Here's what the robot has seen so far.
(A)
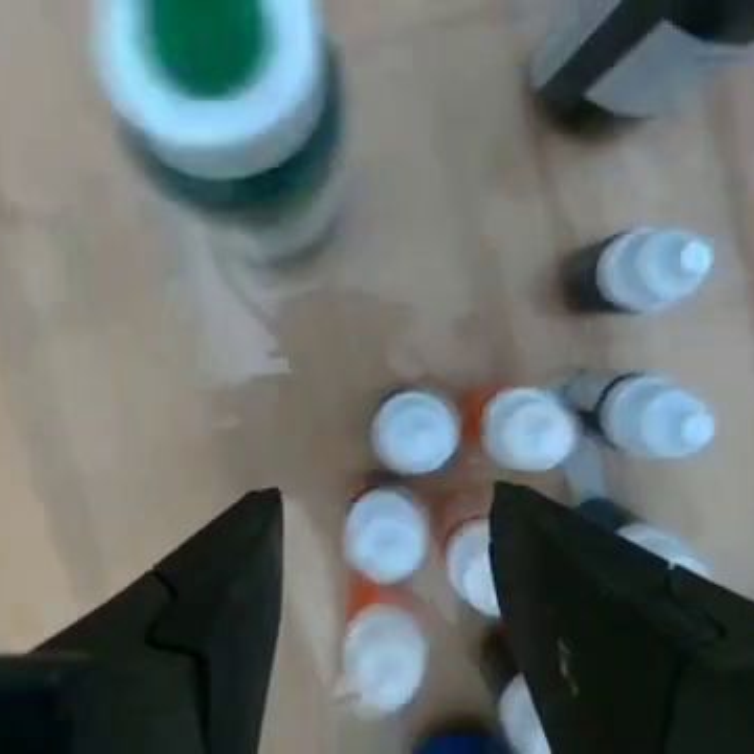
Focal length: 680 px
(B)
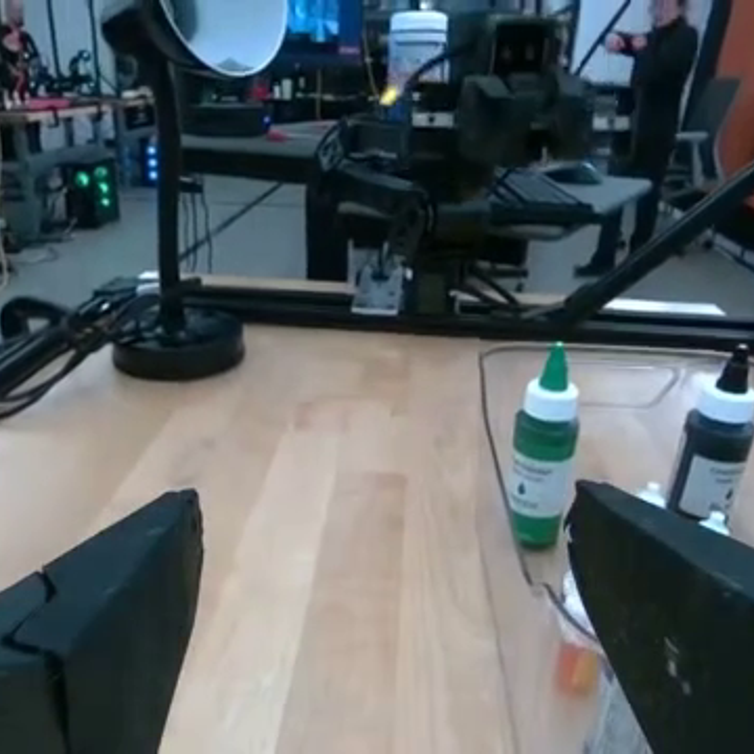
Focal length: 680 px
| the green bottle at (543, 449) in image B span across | 0.033 m |
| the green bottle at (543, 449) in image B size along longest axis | 0.120 m |
